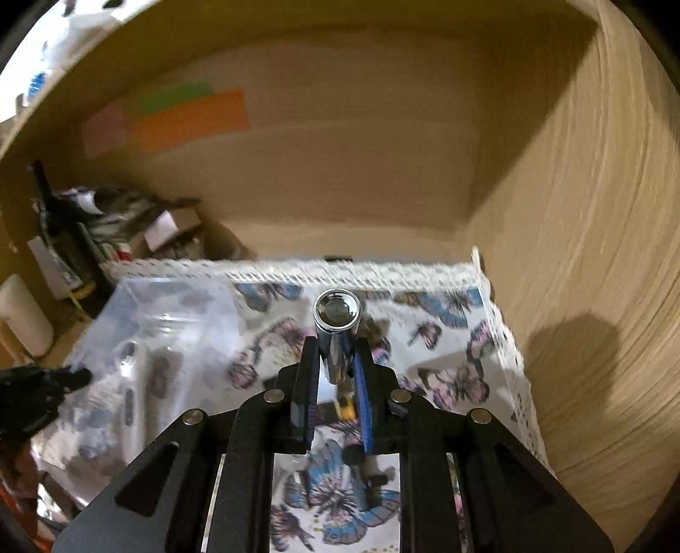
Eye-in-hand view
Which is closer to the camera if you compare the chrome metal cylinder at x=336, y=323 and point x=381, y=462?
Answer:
the chrome metal cylinder at x=336, y=323
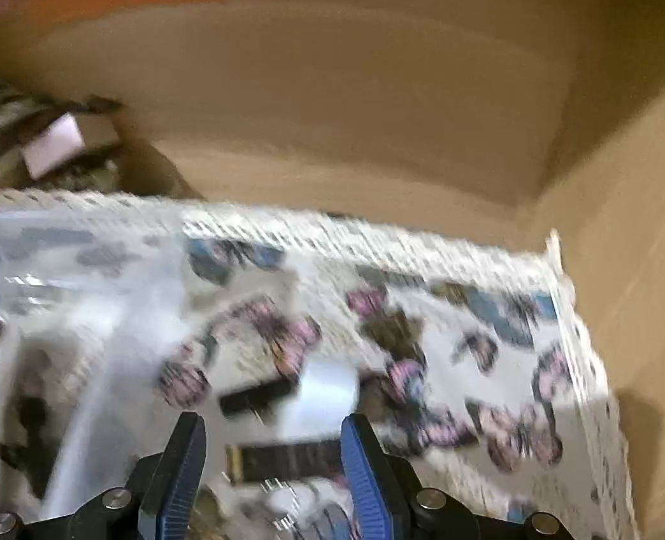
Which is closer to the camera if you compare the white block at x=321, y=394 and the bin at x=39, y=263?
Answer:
the white block
